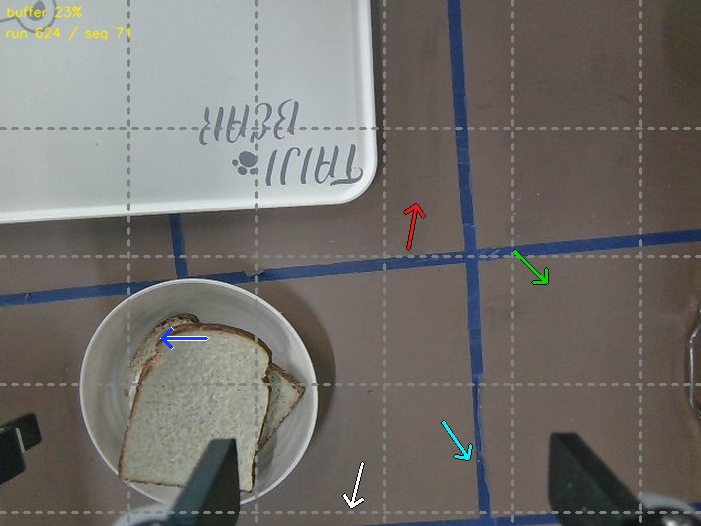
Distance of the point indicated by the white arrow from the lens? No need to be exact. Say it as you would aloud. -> forty-six centimetres
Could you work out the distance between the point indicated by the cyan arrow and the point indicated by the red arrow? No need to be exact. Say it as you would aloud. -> twenty-two centimetres
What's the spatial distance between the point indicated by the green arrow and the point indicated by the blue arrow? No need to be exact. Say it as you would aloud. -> thirty-one centimetres
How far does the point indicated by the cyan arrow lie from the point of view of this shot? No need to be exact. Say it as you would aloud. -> forty-five centimetres
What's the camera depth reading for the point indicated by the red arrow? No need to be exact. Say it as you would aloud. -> forty-two centimetres
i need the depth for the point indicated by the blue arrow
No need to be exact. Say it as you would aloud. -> thirty-nine centimetres
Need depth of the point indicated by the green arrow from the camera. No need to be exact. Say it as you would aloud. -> forty-three centimetres
